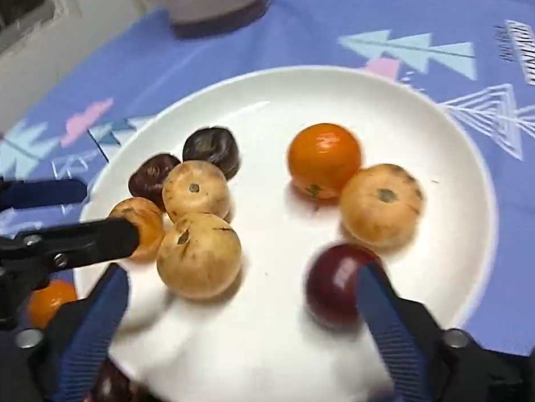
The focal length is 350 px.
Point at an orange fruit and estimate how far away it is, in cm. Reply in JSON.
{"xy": [324, 160], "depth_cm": 19.1}
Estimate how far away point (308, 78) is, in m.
0.277
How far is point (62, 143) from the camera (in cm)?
37.7
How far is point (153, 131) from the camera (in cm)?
27.7
